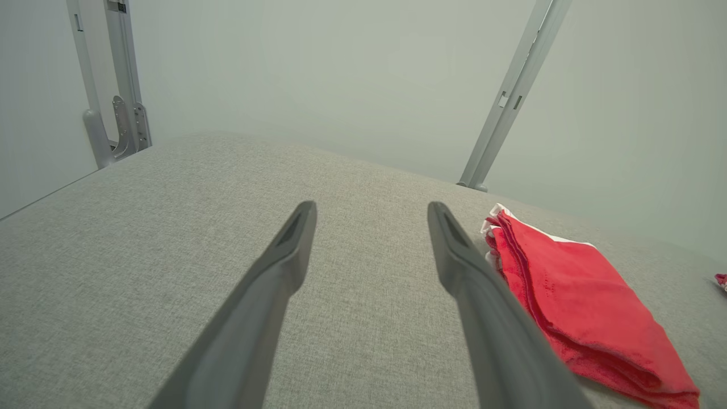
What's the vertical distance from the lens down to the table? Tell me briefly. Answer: The lens's height over the table is 20.2 centimeters.
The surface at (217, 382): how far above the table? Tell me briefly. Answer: The surface at (217, 382) is 13.9 centimeters above the table.
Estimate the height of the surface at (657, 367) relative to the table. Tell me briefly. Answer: The surface at (657, 367) is 3.7 centimeters above the table.
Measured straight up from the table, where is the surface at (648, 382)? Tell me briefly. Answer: The surface at (648, 382) is 2.4 centimeters above the table.
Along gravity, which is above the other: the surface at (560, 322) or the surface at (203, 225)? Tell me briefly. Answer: Of the surface at (560, 322) and the surface at (203, 225), the surface at (560, 322) is higher.
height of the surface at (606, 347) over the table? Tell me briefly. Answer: Relative to the table, the height of the surface at (606, 347) is 3.9 centimeters.
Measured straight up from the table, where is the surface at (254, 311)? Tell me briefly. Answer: The surface at (254, 311) is 13.9 centimeters above the table.
